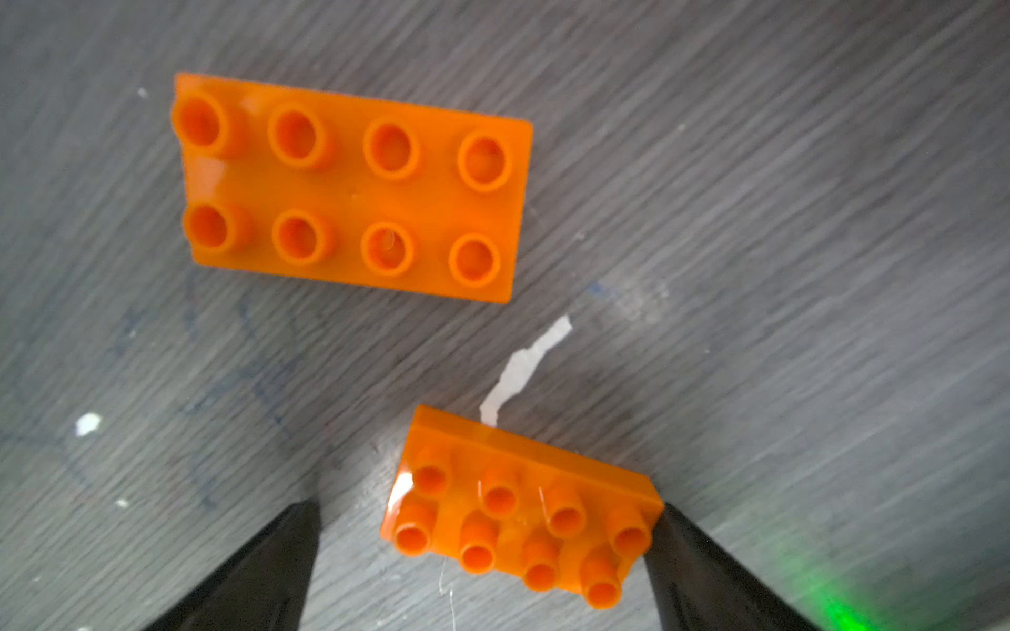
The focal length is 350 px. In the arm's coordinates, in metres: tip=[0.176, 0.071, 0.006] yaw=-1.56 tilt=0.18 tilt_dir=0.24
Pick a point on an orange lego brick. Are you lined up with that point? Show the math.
Orange lego brick: pixel (524, 514)
Where the gripper would land: (493, 518)
Error right in the picture ≈ 0.007 m
Error up in the picture ≈ 0.011 m
Picture right, in the arm's axes = (cos(yaw), sin(yaw)) = (cos(-1.56), sin(-1.56)) = (0.011, -1.000)
Picture up, in the arm's axes = (-sin(yaw), cos(yaw)) = (1.000, 0.011)
Move = error right × picture right + error up × picture up = 0.007 × (0.011, -1.000) + 0.011 × (1.000, 0.011) = (0.011, -0.007) m
New position = tip + move = (0.176, 0.071) + (0.011, -0.007) = (0.187, 0.064) m
Distance to move = √(0.011² + (-0.007)²) = 0.013 m
Lined up (within 0.02 m)? 0.013 < 0.02, so yes
